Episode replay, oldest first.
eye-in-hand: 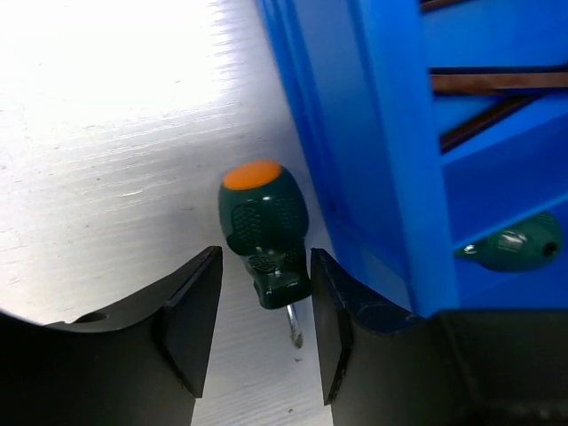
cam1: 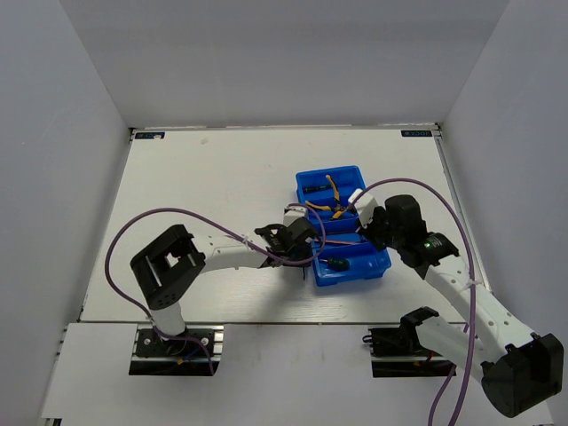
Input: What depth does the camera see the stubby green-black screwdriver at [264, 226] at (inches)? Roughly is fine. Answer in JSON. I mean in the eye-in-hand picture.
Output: {"result_in": 5}
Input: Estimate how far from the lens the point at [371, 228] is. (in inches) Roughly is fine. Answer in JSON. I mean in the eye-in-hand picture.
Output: {"result_in": 4}
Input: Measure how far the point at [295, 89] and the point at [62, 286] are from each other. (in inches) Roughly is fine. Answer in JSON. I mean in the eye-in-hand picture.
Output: {"result_in": 5}
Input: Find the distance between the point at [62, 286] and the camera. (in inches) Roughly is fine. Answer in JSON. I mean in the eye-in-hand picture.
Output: {"result_in": 6}
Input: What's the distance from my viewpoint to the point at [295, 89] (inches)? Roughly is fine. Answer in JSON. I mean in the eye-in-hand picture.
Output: {"result_in": 5}
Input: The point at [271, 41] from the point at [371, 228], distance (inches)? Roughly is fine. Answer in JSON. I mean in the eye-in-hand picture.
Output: {"result_in": 3}
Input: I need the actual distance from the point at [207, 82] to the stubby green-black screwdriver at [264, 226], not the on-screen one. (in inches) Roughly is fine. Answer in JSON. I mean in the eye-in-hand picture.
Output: {"result_in": 2}
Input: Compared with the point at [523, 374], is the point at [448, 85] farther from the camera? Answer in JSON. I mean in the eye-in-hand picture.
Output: {"result": true}
